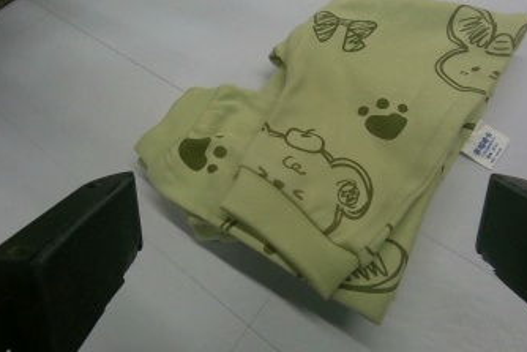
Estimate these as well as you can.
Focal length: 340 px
Query: Any idea how wide the small white tag at (485, 146) is?
A: 2.0 centimetres
B: 3.4 centimetres
Result: A
